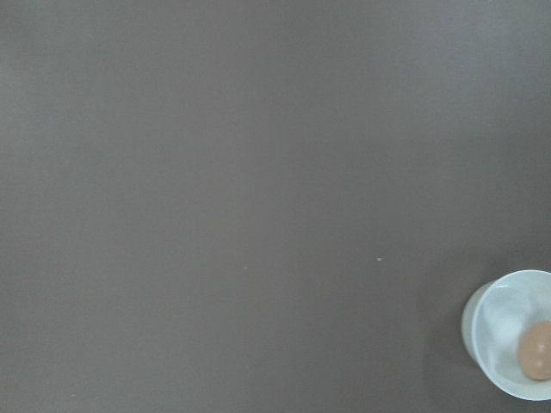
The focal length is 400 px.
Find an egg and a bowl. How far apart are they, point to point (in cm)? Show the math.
Egg: pixel (535, 344), depth ≈ 38.6 cm
Bowl: pixel (511, 303), depth ≈ 41.5 cm
Gap across the image ≈ 3.4 cm
Depth gap = 41.5 - 38.6 = 2.9 cm
Total distance = √(gap across the image² + depth gap²) = √(3.4² + 2.9²) = 4.5 cm
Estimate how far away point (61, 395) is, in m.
0.387
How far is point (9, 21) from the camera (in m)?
0.438
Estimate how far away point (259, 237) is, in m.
0.416
